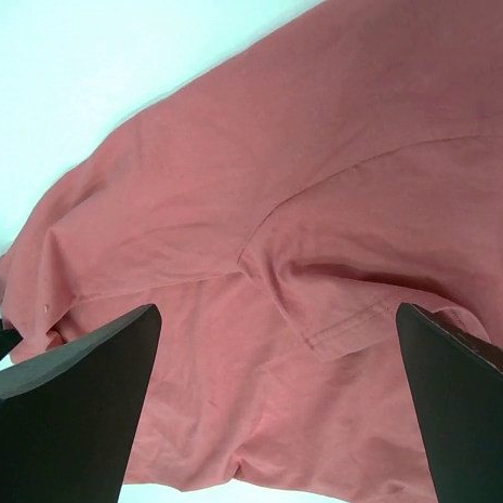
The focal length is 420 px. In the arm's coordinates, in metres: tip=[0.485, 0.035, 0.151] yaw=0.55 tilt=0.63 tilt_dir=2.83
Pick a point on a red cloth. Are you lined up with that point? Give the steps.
Red cloth: pixel (391, 154)
Going straight down, the gripper lands at: (367, 217)
Offset right in the picture ≈ 0.010 m
Offset up in the picture ≈ 0.038 m
Picture right, in the arm's axes = (cos(yaw), sin(yaw)) = (cos(0.55), sin(0.55)) = (0.853, 0.523)
Picture up, in the arm's axes = (-sin(yaw), cos(yaw)) = (-0.523, 0.853)
Move = offset right · picture right + offset up · picture up = 0.010 · (0.853, 0.523) + 0.038 · (-0.523, 0.853) = (-0.011, 0.038) m
New position = tip + move = (0.485, 0.035) + (-0.011, 0.038) = (0.474, 0.073) m
Distance to move = √((-0.011)² + 0.038²) = 0.040 m
Lined up (within 0.02 m)? 0.040 ≥ 0.02, so no
